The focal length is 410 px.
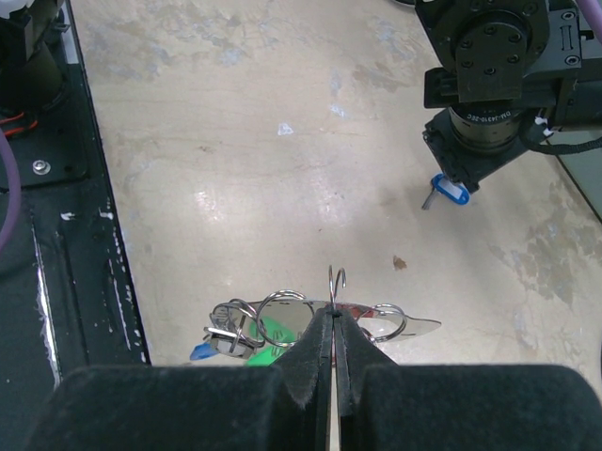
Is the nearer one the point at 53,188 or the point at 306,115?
the point at 53,188

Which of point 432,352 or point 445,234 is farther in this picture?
point 445,234

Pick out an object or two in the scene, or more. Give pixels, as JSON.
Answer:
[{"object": "keyring", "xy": [332, 287]}]

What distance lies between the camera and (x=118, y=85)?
0.437 metres

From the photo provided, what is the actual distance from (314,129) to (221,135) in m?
0.101

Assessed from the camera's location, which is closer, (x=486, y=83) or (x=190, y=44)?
(x=486, y=83)

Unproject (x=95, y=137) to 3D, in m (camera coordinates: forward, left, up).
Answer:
(0.409, 0.195, 0.084)

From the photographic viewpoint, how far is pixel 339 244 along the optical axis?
16.34 inches

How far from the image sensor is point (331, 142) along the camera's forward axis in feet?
1.500

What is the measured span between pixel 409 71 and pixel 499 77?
0.320m

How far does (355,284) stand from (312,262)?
47 mm

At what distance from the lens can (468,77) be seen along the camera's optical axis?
0.224 metres

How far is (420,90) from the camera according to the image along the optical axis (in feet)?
1.670

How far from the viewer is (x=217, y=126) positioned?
1.441 feet

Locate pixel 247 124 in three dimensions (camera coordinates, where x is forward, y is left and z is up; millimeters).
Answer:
(446, 56, 108)

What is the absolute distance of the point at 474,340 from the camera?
40.3 centimetres

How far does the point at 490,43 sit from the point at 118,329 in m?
0.341

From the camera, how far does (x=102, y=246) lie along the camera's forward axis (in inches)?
14.71
